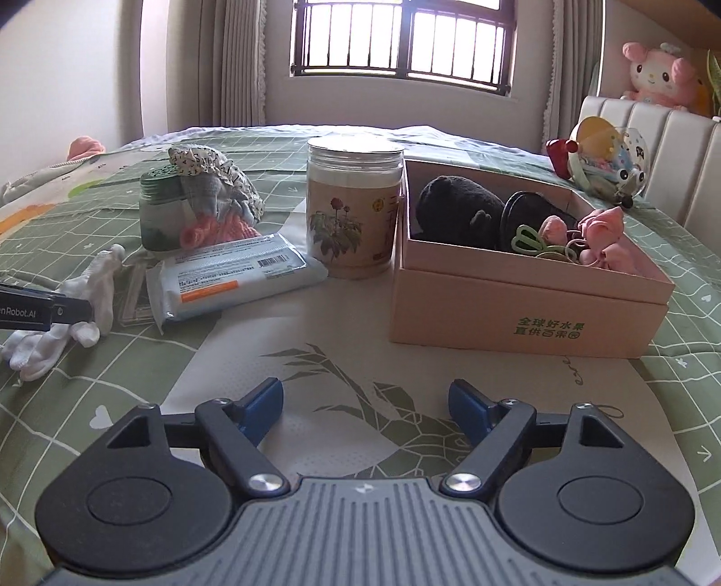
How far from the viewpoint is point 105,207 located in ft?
1.274

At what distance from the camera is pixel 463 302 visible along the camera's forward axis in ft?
0.599

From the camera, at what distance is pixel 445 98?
180.1 centimetres

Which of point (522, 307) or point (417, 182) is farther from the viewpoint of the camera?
point (417, 182)

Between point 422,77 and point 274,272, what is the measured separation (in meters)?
2.165

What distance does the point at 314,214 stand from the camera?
0.817ft

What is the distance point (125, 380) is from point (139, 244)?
204 millimetres

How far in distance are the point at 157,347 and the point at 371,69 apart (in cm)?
224.1

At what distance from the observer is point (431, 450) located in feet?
0.464

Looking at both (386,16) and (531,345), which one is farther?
(386,16)

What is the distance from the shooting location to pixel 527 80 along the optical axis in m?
1.612

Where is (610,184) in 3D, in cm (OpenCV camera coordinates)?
(58.0, -28.0, 59.6)

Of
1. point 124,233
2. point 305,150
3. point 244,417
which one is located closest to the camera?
point 244,417

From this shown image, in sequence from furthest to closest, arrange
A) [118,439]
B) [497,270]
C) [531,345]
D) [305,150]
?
[305,150] → [531,345] → [497,270] → [118,439]

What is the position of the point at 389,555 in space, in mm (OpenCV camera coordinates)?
(4, 36, 38)

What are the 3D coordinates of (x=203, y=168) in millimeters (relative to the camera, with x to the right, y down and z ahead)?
(-137, -116, 248)

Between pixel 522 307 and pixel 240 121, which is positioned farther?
pixel 240 121

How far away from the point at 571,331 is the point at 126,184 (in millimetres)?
720

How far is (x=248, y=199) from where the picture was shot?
31.7cm

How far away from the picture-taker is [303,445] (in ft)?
0.463

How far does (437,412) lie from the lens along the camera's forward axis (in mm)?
161

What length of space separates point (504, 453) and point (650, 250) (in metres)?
0.540

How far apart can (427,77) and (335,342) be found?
2211 mm
